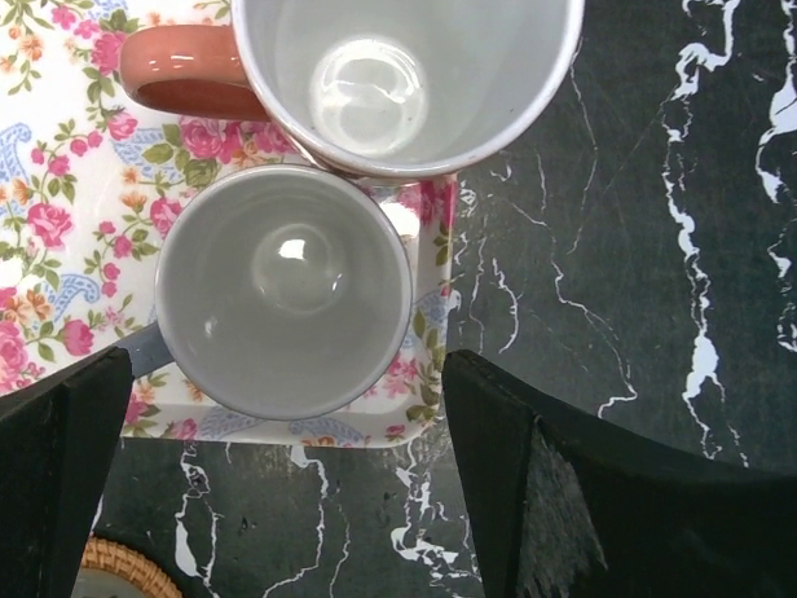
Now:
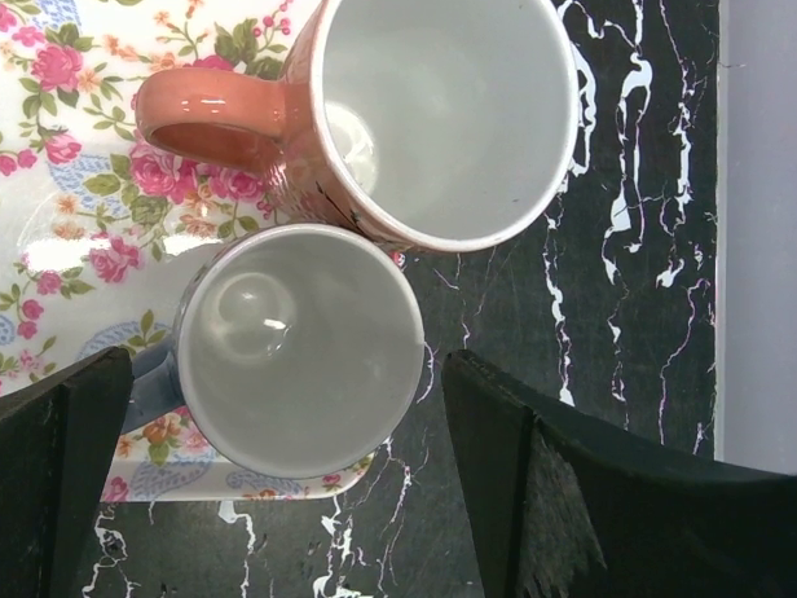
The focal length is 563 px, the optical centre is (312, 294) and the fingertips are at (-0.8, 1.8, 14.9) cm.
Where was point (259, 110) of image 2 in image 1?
[221, 57]
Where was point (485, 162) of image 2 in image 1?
[505, 70]
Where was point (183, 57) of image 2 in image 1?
[219, 19]
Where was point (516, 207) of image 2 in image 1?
[507, 118]
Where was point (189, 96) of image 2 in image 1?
[153, 55]
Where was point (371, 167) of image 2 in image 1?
[420, 99]
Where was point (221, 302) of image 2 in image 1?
[255, 258]
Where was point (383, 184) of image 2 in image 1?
[432, 115]
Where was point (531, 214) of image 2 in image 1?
[519, 122]
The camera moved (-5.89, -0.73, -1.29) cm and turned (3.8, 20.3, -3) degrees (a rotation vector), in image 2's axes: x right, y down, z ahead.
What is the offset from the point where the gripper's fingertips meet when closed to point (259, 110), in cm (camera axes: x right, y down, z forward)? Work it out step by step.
Match in image 1: (221, 57)
Lens distortion: small
With the camera's turn undone = (221, 57) rotated by (-3.8, -20.3, 3) degrees = (14, 63)
Disparity in x = 14 - 259 = -245 px
Pixels from centre = 14 - 312 = -298 px
Depth = (focal length * move right - pixels from centre * move ahead) / disparity = (563 * (-5.89) - (-298) * (-1.29)) / (-245) = (-3316.07 - 384.42) / (-245) = -3700.49 / (-245) = 15.1 cm
Right of the camera = (x - centre x) * depth / focal length = (259 - 312) * 15.1 / 563 = -1.4 cm
Down from the camera = (y - centre y) * depth / focal length = (110 - 294) * 15.1 / 563 = -4.9 cm
From the fingertips = (right, down, depth) - fingertips = (-1.4, -4.9, 15.1) - (-0.8, 1.8, 14.9) = (-0.6, -6.7, 0.2) cm
Between the fingers? no
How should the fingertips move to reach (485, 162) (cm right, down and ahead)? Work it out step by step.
Match in image 1: (505, 70)
Lens distortion: small
With the camera's turn undone = (505, 70) rotated by (-3.8, -20.3, 3) degrees = (306, 128)
Disparity in x = 306 - 485 = -179 px
Pixels from centre = 306 - 312 = -6 px
Depth = (focal length * move right - pixels from centre * move ahead) / disparity = (563 * (-5.89) - (-6) * (-1.29)) / (-179) = (-3316.07 - 7.74) / (-179) = -3323.81 / (-179) = 18.6 cm
Right of the camera = (x - centre x) * depth / focal length = (485 - 312) * 18.6 / 563 = 5.7 cm
Down from the camera = (y - centre y) * depth / focal length = (162 - 294) * 18.6 / 563 = -4.4 cm
From the fingertips = (right, down, depth) - fingertips = (5.7, -4.4, 18.6) - (-0.8, 1.8, 14.9) = (6.5, -6.2, 3.7) cm
Between the fingers? no
